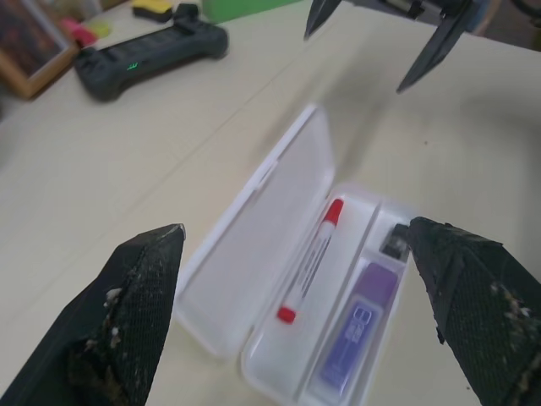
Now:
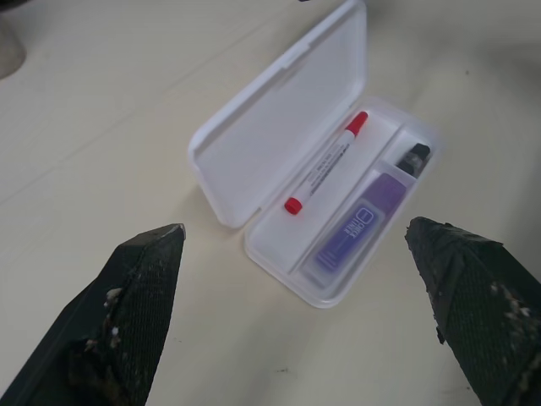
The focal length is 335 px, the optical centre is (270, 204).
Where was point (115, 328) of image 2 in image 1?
on the gripper
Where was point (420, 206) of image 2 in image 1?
[415, 290]
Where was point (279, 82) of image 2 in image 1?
[253, 201]
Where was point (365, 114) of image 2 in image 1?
[340, 201]
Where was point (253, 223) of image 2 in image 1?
[247, 344]
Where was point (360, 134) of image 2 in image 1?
[339, 223]
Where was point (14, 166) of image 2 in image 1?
out of view
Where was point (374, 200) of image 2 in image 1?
[368, 294]
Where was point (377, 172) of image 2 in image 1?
[364, 261]
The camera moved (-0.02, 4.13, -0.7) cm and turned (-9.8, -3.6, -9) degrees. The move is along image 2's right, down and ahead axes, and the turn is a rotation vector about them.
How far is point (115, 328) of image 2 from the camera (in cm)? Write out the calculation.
Match in image 1: it moves with the camera, so can't triangulate
Depth: about 6.0 cm
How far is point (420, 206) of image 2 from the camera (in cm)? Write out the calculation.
Match in image 1: (415, 290)
Lens distortion: small
Without the rotation = (415, 290) rotated by (9.8, 3.6, 9) degrees = (424, 256)
Disparity in y = 256 - 206 = 50 px
Pixels from centre = 256 - 204 = 52 px
Depth = (focal length * move down - pixels from centre * move ahead) / disparity = (335 * 4.13 - 52 * (-0.7)) / 50 = (1383.55 - (-36.4)) / 50 = 1419.95 / 50 = 28.4 cm
